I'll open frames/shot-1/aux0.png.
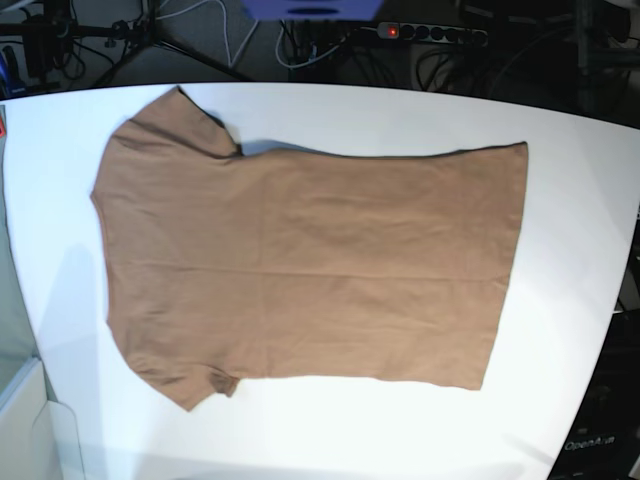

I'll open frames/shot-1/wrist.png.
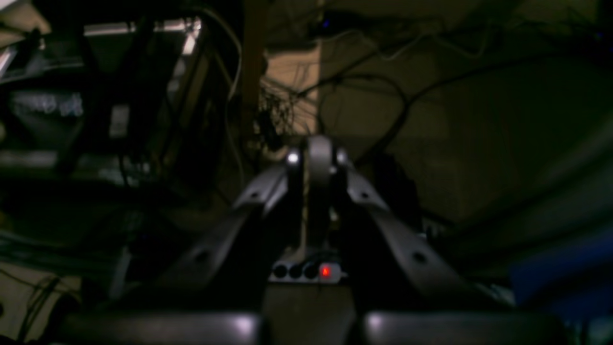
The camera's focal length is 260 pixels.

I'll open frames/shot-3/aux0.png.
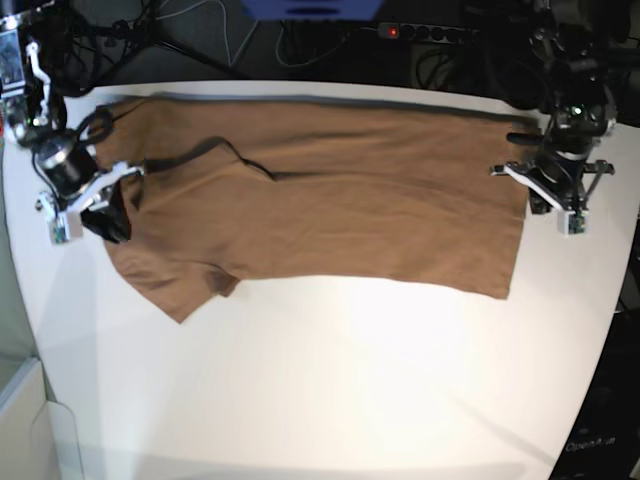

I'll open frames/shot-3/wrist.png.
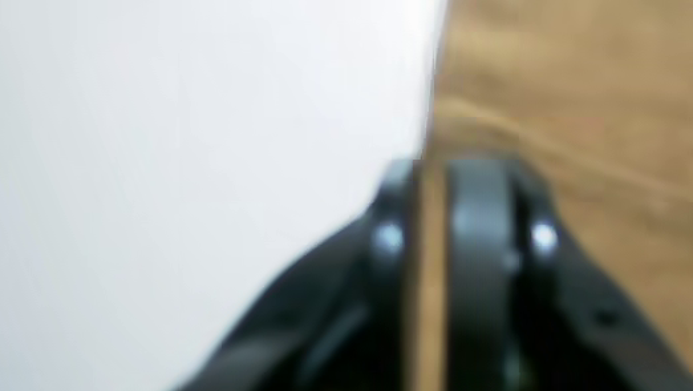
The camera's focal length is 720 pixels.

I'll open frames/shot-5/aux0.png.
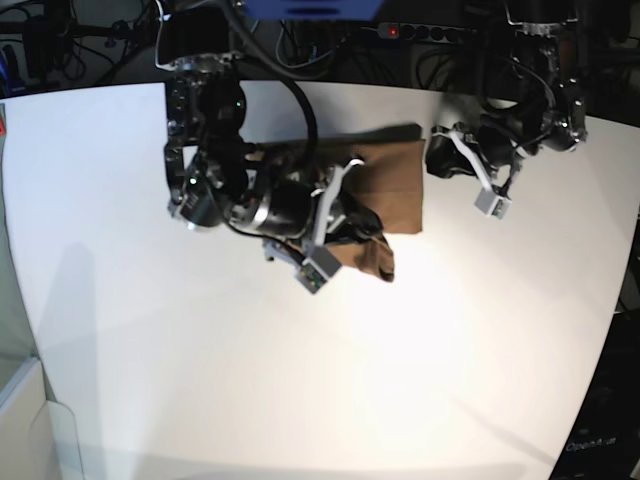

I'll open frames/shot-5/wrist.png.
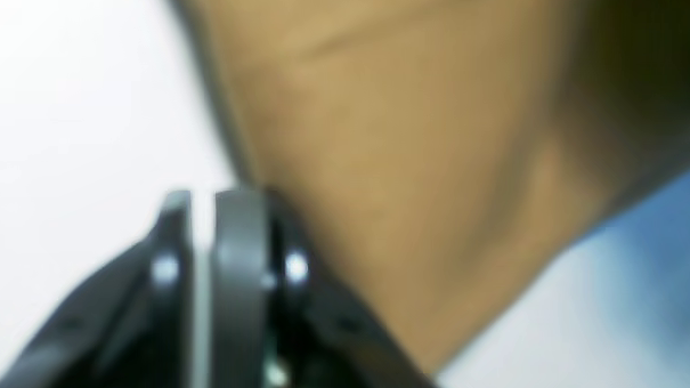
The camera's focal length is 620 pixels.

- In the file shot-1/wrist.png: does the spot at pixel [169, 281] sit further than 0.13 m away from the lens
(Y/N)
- N
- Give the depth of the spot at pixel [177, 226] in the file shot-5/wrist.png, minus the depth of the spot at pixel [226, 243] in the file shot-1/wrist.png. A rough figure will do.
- 0.03 m
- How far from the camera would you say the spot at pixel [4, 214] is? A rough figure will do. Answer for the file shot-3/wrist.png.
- About 0.23 m
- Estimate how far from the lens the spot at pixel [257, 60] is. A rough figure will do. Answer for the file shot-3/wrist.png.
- About 0.21 m
